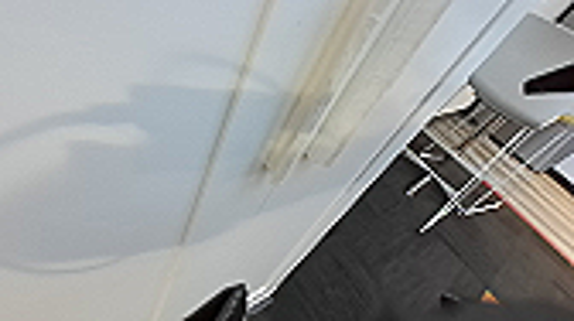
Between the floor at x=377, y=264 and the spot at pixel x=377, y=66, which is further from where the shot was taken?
The floor at x=377, y=264
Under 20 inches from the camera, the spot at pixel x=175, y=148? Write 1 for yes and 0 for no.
1
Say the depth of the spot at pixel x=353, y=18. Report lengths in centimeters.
22.0 centimeters
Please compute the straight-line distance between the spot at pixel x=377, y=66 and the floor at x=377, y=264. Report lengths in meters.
1.342 meters
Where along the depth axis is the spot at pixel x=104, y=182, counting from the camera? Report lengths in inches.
9.2 inches
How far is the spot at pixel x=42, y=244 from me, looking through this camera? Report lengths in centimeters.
24.0 centimeters
